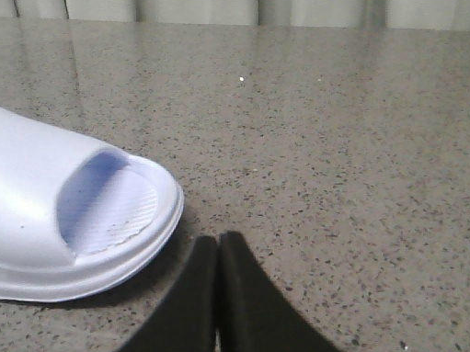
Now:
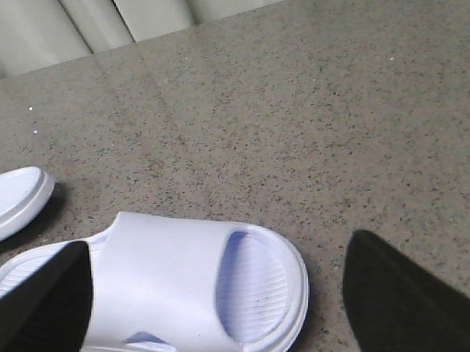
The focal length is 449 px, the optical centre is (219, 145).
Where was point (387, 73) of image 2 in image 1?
[313, 88]
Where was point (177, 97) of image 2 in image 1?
[95, 64]
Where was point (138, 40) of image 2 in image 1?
[72, 18]
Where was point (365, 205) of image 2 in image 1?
[265, 177]
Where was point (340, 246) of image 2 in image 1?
[227, 204]
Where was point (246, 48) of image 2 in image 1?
[183, 46]
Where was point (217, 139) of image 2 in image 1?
[125, 100]
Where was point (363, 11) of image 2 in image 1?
[302, 45]
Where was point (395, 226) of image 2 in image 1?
[291, 197]
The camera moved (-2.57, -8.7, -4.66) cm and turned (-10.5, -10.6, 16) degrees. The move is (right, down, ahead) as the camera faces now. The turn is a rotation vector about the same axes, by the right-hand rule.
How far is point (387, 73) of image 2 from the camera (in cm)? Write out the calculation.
Match in image 1: (313, 88)
Lens distortion: small
Without the rotation = (313, 88) rotated by (10.5, 10.6, -16) degrees = (376, -43)
Shift in y = -43 - 73 = -116 px
Pixels from centre = -43 - 145 = -188 px
Depth = (focal length · move down - pixels from centre · move ahead) / shift = (449 · (-8.7) - (-188) · (-4.66)) / (-116) = (-3906.3 - 876.08) / (-116) = -4782.38 / (-116) = 41.2 cm
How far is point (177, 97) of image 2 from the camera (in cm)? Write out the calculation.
Match in image 1: (95, 64)
Lens distortion: small
Without the rotation = (95, 64) rotated by (10.5, 10.6, -16) degrees = (148, 8)
Shift in y = 8 - 97 = -89 px
Pixels from centre = 8 - 145 = -137 px
Depth = (focal length · move down - pixels from centre · move ahead) / shift = (449 · (-8.7) - (-137) · (-4.66)) / (-89) = (-3906.3 - 638.42) / (-89) = -4544.72 / (-89) = 51.1 cm
